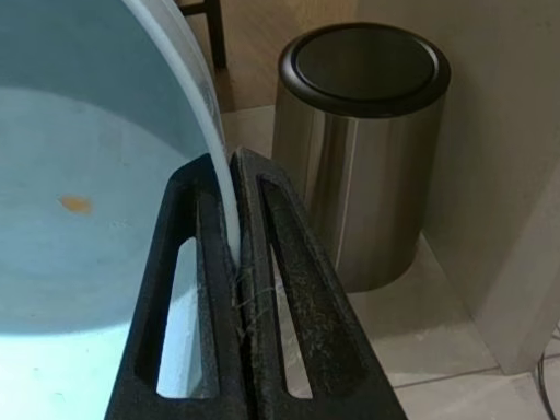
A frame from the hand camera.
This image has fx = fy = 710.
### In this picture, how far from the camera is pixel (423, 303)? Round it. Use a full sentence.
Pixel (423, 303) has a depth from the camera of 1.02 m.

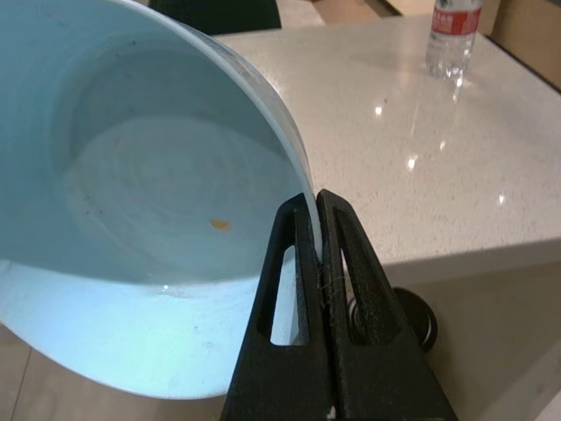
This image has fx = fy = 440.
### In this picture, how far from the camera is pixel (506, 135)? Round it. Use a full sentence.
Pixel (506, 135) has a depth from the camera of 0.55 m.

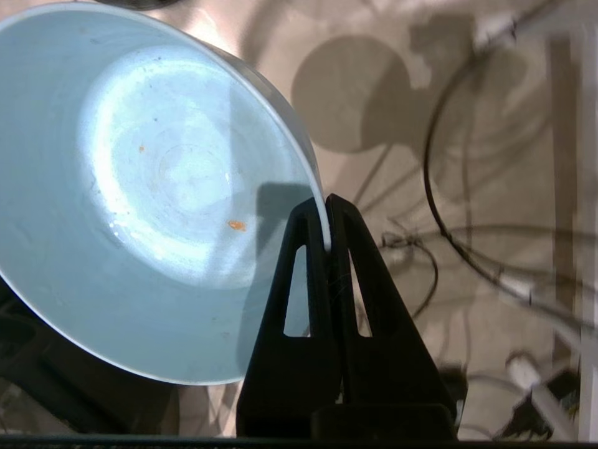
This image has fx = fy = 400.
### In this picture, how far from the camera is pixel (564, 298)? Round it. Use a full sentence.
Pixel (564, 298) has a depth from the camera of 0.60 m.

